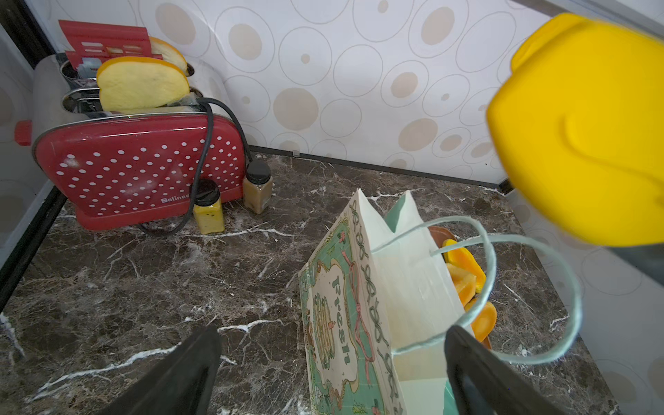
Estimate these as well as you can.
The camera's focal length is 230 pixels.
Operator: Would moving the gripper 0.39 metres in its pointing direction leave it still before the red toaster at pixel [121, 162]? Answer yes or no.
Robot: No.
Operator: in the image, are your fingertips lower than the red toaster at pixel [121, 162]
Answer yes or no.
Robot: Yes.
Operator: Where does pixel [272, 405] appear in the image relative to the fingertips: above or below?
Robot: Pixel [272, 405] appears below the fingertips in the image.
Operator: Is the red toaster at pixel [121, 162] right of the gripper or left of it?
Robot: Horizontally, the red toaster at pixel [121, 162] is offset from the gripper to the left.
